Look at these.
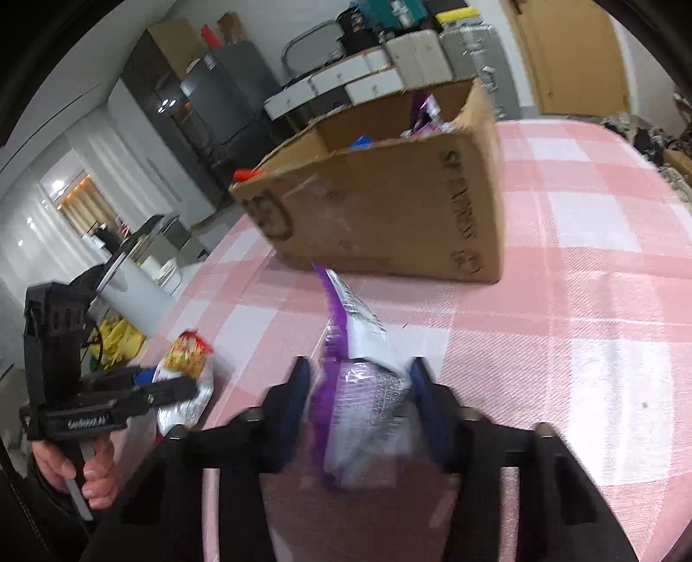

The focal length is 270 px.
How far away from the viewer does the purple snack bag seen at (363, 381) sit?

107 millimeters

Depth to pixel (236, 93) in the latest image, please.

1594 millimeters

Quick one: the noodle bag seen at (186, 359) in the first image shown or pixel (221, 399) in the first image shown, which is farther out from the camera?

pixel (221, 399) in the first image shown

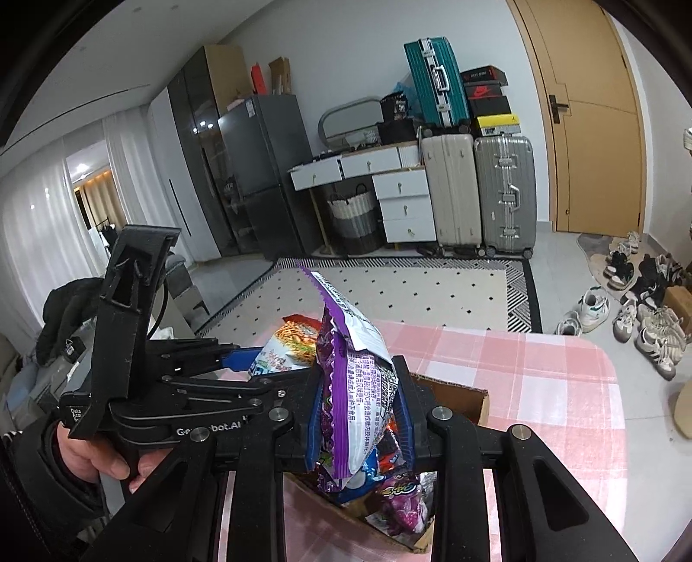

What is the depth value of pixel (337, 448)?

90 millimeters

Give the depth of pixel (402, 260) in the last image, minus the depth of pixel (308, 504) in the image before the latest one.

1898 millimeters

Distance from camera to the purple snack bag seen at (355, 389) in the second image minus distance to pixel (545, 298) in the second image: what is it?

-1168 millimeters

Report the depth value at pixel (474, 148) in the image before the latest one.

104 millimeters

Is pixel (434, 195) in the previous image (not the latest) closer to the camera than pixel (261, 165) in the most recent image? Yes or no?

yes

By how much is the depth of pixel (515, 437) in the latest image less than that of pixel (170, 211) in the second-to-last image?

2957 millimeters

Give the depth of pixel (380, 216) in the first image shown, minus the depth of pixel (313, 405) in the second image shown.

79 millimeters

